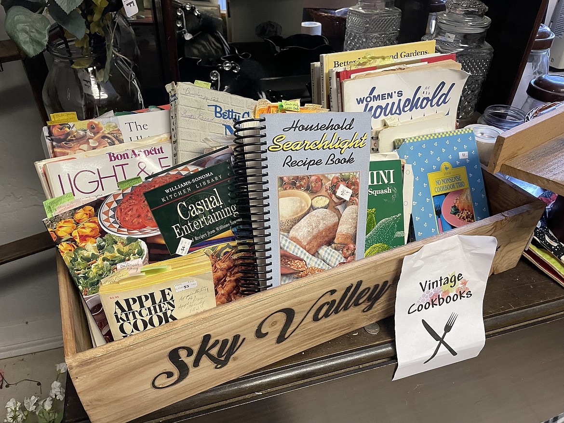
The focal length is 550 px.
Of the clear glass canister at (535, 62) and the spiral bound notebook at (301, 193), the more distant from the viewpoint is the clear glass canister.
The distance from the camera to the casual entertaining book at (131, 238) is 68 centimetres.
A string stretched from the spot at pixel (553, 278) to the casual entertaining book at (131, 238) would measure 60 centimetres.
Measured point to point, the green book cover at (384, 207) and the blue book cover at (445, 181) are 12 centimetres apart.
